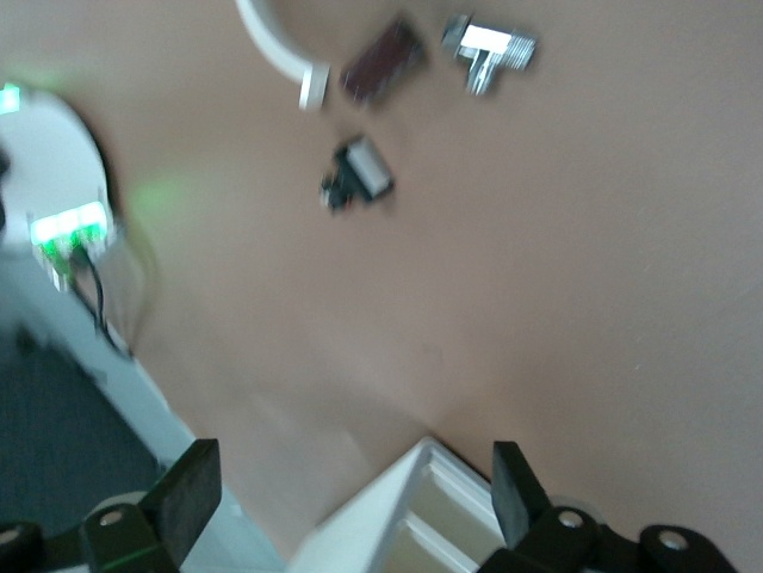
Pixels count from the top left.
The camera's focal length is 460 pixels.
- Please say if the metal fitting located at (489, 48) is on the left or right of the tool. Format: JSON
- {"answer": "right"}
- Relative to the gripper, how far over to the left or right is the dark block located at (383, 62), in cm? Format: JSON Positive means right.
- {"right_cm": 0.9}
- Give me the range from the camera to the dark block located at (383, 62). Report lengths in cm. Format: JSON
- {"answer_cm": 31.9}
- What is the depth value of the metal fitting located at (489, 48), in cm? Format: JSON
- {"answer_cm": 29.1}
